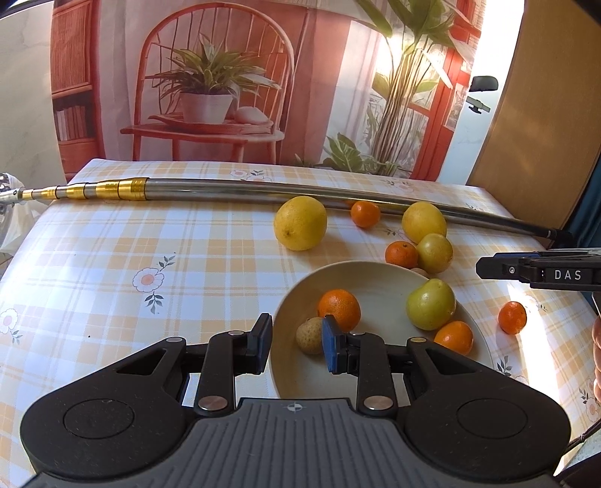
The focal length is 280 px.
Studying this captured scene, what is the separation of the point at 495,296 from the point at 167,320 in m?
0.38

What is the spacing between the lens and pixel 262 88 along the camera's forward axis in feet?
2.02

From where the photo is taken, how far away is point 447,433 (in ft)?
0.15

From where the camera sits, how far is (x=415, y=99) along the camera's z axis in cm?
63.6

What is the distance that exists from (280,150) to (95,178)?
1.647 feet

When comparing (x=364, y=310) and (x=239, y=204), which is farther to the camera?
(x=239, y=204)

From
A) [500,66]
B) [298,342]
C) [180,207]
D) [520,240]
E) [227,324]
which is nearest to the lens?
[298,342]

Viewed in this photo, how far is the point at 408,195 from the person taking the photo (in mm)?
465

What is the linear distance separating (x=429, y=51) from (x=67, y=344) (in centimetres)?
89.8

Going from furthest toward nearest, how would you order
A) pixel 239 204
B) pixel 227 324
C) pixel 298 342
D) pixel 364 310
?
pixel 239 204
pixel 364 310
pixel 227 324
pixel 298 342

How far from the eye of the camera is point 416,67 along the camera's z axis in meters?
0.57

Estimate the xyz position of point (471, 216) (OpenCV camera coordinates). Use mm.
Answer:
(298, -65, 406)

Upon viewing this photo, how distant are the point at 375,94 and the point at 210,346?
74.9 cm

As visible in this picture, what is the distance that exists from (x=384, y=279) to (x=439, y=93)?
67.3cm

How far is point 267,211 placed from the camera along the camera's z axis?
0.35 metres

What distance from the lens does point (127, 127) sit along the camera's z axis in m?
0.63

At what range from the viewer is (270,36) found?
520mm

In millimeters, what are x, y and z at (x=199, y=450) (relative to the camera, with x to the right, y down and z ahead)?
(-19, 39, 43)

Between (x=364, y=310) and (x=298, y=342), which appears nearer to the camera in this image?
(x=298, y=342)

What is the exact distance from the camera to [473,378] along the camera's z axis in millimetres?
62

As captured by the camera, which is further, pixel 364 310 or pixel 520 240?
pixel 520 240

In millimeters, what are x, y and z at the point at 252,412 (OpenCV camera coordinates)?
(-10, 36, 57)

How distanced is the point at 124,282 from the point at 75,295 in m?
0.06
